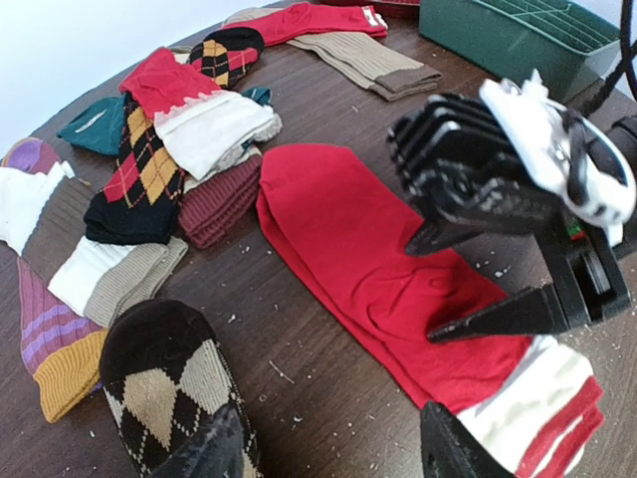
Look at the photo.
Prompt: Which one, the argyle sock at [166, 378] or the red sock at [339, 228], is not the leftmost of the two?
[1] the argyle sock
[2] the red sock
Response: [2] the red sock

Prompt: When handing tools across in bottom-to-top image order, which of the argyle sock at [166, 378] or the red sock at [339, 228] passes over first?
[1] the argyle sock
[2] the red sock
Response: [1] the argyle sock

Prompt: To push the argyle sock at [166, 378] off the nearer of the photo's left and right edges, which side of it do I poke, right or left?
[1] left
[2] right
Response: [2] right

